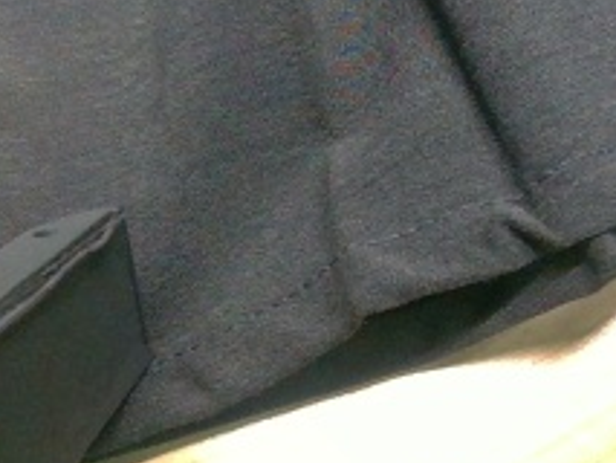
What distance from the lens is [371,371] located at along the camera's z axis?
0.317ft

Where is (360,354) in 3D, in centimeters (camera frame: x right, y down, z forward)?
(0.8, 1.9, 9.8)

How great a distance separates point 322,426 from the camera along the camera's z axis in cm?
9.7

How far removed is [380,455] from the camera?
0.108m

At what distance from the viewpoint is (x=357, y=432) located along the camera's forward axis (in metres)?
0.098

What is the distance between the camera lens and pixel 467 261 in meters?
0.092

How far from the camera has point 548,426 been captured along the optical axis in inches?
4.07

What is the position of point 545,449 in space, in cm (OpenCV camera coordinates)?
(4.1, 3.8, 10.2)

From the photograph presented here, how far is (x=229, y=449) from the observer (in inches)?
3.86

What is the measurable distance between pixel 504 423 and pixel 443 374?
2.0 cm

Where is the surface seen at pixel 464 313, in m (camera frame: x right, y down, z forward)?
(0.024, 0.013, 0.095)

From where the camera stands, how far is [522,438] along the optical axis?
0.104m

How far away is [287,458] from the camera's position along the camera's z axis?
10.0 cm
